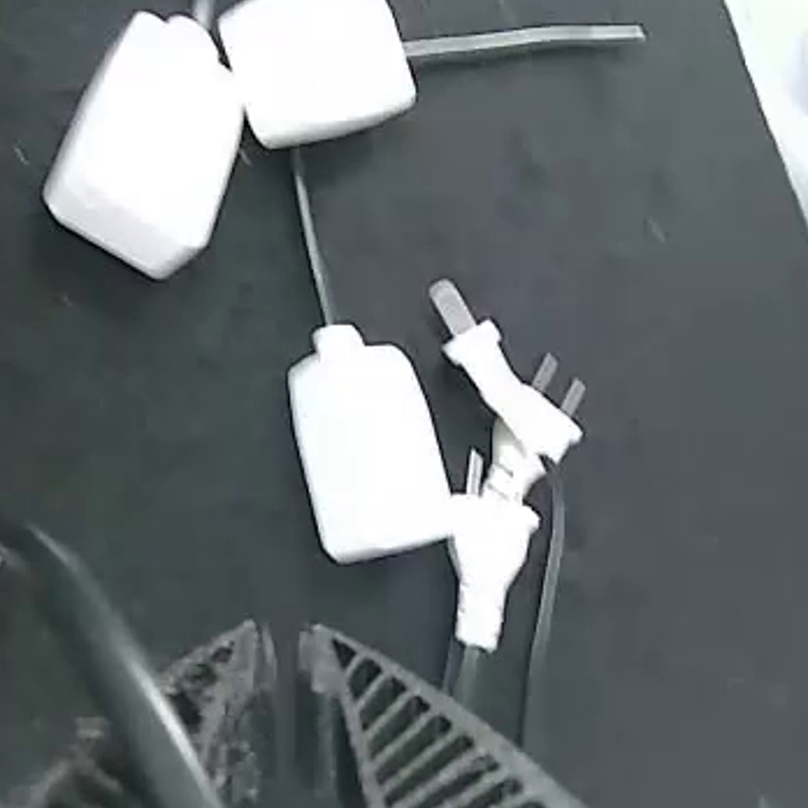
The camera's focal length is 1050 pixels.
1. Tell me if the white plug near [138, 182] would slide into a 7 cm opening without touching the sides. (yes/no)
yes
2. Q: distance between the white socket block near [319, 63] and the white plug near [138, 182]?
6.0 cm
3. Estimate the distance between the camera and the white plug near [138, 182].
21.2 cm
